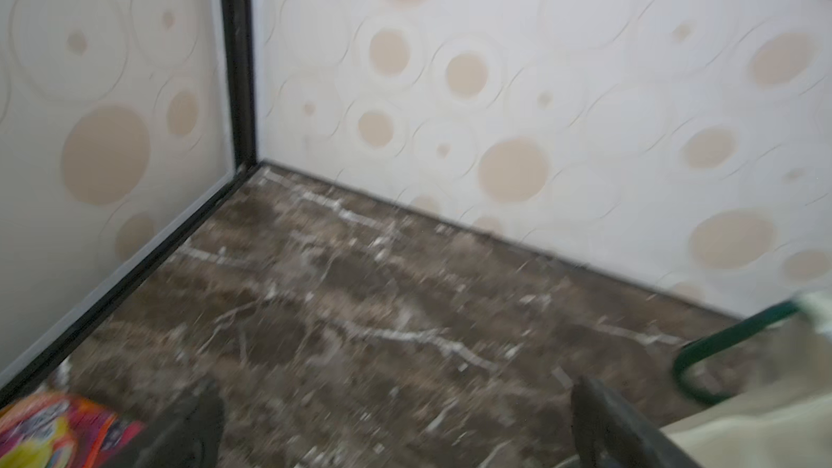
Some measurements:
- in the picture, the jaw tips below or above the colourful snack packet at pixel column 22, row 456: above
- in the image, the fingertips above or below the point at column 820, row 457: above
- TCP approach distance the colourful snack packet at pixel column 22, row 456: 7.7 cm
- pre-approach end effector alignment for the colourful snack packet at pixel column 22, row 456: 25.4 cm to the left and 16.7 cm down
